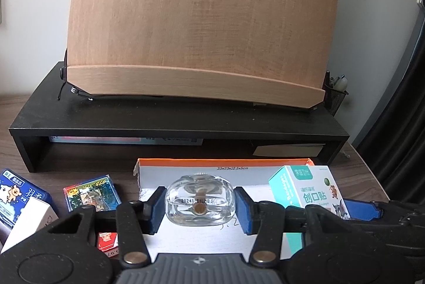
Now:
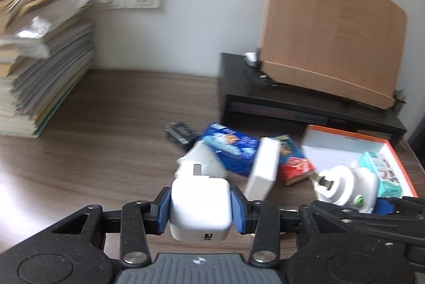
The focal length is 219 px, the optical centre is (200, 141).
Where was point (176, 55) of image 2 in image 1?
[21, 74]
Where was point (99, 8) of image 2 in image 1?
out of view
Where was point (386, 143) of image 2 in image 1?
[309, 163]
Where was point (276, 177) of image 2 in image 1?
hidden
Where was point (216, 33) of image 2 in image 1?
[55, 39]
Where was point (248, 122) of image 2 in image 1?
[69, 157]
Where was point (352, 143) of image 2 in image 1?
[238, 175]
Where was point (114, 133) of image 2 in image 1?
out of view
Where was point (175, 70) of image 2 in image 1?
[25, 92]
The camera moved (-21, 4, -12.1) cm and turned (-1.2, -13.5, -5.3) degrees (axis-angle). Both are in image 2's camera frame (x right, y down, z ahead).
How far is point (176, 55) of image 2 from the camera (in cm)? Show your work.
Match in image 1: (21, 74)
Lens distortion: too large to triangulate
Estimated depth ~ 51.6 cm
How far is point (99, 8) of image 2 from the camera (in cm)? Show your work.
Match in image 1: out of view, so can't triangulate
Estimated depth ~ 42.4 cm
